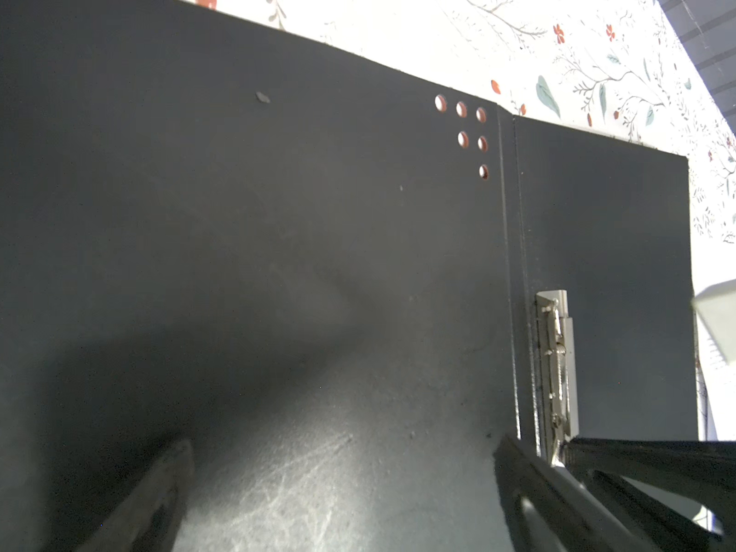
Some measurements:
Range to pixel (160, 271)?
(A) 14.1 cm
(B) 9.5 cm
Answer:
B
Compute the depth of pixel (690, 78) in camera coordinates.
(A) 29.6 cm
(B) 59.9 cm
(C) 20.9 cm
(D) 42.1 cm
Answer:
D
Does pixel (509, 119) lie farther from the camera than pixel (287, 311)?
(A) No
(B) Yes
Answer:
B
